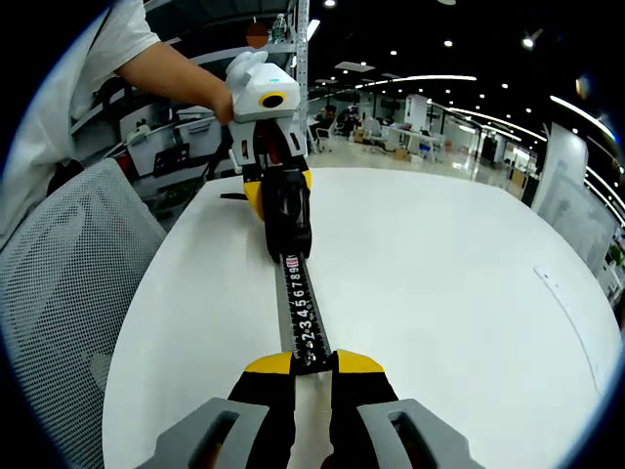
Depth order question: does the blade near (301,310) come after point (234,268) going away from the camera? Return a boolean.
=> False
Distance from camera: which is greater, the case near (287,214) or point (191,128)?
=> point (191,128)
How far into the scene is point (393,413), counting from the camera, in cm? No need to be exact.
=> 5
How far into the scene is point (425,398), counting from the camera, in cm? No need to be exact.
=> 11
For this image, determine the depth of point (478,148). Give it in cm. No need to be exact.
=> 380
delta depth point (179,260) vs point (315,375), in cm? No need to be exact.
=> 10
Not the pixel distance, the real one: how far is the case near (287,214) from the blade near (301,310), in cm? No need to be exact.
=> 10
